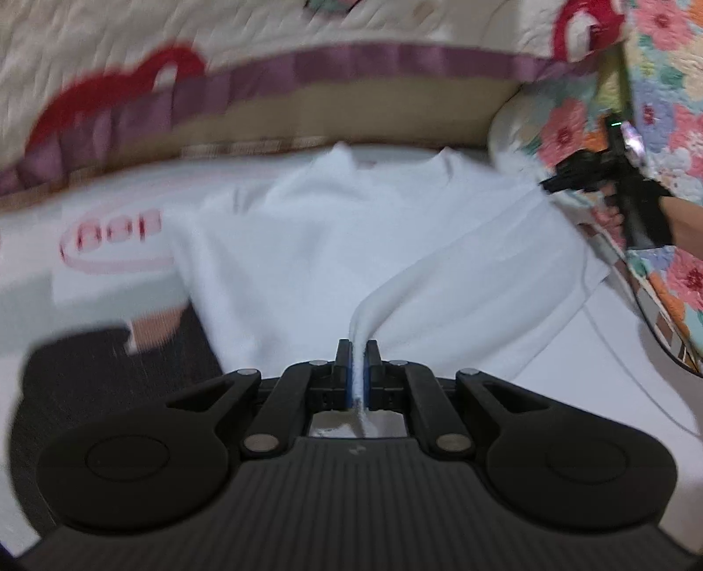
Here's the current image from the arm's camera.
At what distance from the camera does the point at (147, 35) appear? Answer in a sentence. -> The point at (147, 35) sits about 0.179 metres away.
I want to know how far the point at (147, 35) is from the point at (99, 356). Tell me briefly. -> About 0.253 metres.
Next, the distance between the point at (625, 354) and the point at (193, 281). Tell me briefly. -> roughly 0.375 metres
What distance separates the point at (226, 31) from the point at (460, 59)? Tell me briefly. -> Looks like 0.282 metres.
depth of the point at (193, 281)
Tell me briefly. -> About 0.181 metres from the camera.
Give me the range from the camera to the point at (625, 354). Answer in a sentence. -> The point at (625, 354) sits about 0.234 metres away.
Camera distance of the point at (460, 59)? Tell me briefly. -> Roughly 0.338 metres.
